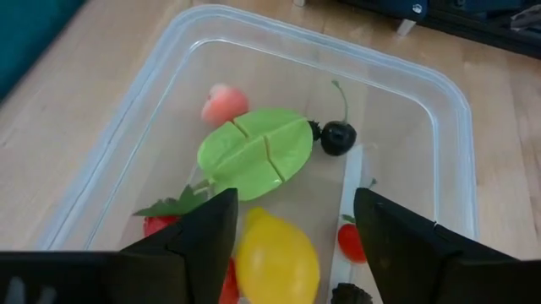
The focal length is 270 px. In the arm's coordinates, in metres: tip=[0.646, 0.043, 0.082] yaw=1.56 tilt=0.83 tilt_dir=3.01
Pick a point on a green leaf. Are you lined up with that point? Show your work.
Green leaf: at (253, 152)
Where the gripper would land if lowered straight down: (282, 224)
Error right in the picture: about -0.017 m
Error up in the picture: about 0.035 m
Picture right, in the arm's axes = (cos(yaw), sin(yaw)) = (cos(1.56), sin(1.56)) = (0.011, 1.000)
Picture up, in the arm's axes = (-sin(yaw), cos(yaw)) = (-1.000, 0.011)
Move = error right * picture right + error up * picture up = -0.017 * (0.011, 1.000) + 0.035 * (-1.000, 0.011) = (-0.035, -0.017) m
Goal = tip + move = (0.646, 0.043) + (-0.035, -0.017) = (0.611, 0.026) m
Length of the move = sqrt((-0.035)^2 + (-0.017)^2) = 0.039 m
Lined up (within 0.02 m)? 0.039 >= 0.02, so no
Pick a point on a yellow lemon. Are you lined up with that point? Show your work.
Yellow lemon: at (275, 258)
Where the gripper would land if lowered straight down: (282, 224)
Error right in the picture: about -0.005 m
Error up in the picture: about -0.018 m
Picture right, in the arm's axes = (cos(yaw), sin(yaw)) = (cos(1.56), sin(1.56)) = (0.011, 1.000)
Picture up, in the arm's axes = (-sin(yaw), cos(yaw)) = (-1.000, 0.011)
Move = error right * picture right + error up * picture up = -0.005 * (0.011, 1.000) + (-0.018) * (-1.000, 0.011) = (0.018, -0.005) m
Goal = tip + move = (0.646, 0.043) + (0.018, -0.005) = (0.664, 0.038) m
Length of the move = sqrt(0.018^2 + (-0.005)^2) = 0.019 m
Lined up (within 0.02 m)? 0.019 < 0.02, so yes
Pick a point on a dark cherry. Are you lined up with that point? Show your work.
Dark cherry: at (339, 138)
Where the gripper would land if lowered straight down: (282, 224)
Error right in the picture: about 0.040 m
Error up in the picture: about 0.060 m
Picture right, in the arm's axes = (cos(yaw), sin(yaw)) = (cos(1.56), sin(1.56)) = (0.011, 1.000)
Picture up, in the arm's axes = (-sin(yaw), cos(yaw)) = (-1.000, 0.011)
Move = error right * picture right + error up * picture up = 0.040 * (0.011, 1.000) + 0.060 * (-1.000, 0.011) = (-0.060, 0.041) m
Goal = tip + move = (0.646, 0.043) + (-0.060, 0.041) = (0.586, 0.084) m
Length of the move = sqrt((-0.060)^2 + 0.041^2) = 0.073 m
Lined up (within 0.02 m)? 0.073 >= 0.02, so no
